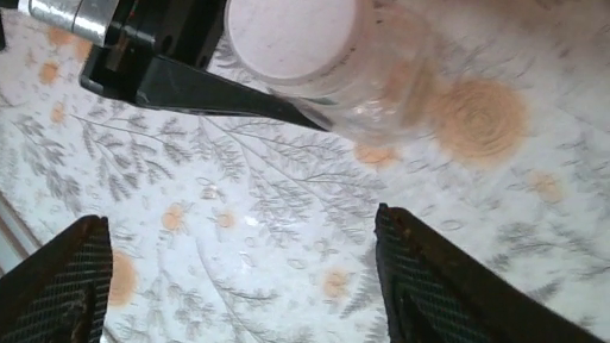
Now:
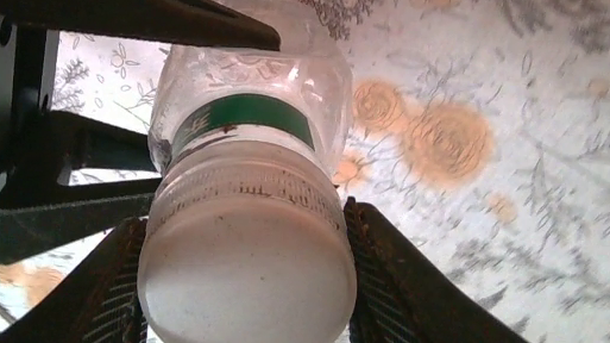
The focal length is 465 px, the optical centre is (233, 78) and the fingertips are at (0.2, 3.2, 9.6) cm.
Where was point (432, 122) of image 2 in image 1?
[462, 98]
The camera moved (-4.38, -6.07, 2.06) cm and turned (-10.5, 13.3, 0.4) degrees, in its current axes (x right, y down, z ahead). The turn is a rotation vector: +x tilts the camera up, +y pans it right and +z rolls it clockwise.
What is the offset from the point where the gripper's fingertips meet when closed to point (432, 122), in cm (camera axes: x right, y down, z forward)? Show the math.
Same point in image 1: (462, 98)
Lens distortion: small
Without the rotation = (462, 98) rotated by (10.5, -13.3, -0.4) degrees = (341, 13)
Shift in y = 13 − 122 = -109 px
Pixels from centre = 13 − 78 = -65 px
Depth = (focal length × move down − pixels from centre × move ahead) / shift = (465 × (-6.07) − (-65) × 2.06) / (-109) = (-2822.55 − (-133.9)) / (-109) = -2688.65 / (-109) = 24.7 cm
Right of the camera = (x − centre x) × depth / focal length = (432 − 233) × 24.7 / 465 = 10.6 cm
Down from the camera = (y − centre y) × depth / focal length = (122 − 78) × 24.7 / 465 = 2.3 cm
Offset = (right, down, depth) − fingertips = (10.6, 2.3, 24.7) − (0.2, 3.2, 9.6) = (10.4, -0.9, 15.1) cm
If I closed now, would that point be between the fingertips? no
